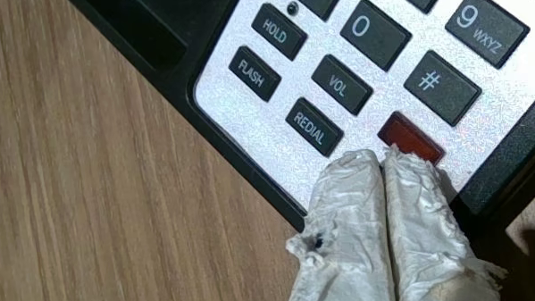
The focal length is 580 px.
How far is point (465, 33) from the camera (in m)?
0.13
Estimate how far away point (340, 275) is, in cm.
9.4
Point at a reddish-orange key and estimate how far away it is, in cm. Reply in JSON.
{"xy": [410, 135], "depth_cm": 13.6}
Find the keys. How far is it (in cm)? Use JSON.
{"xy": [372, 32], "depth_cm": 13.8}
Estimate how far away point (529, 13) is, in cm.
12.2
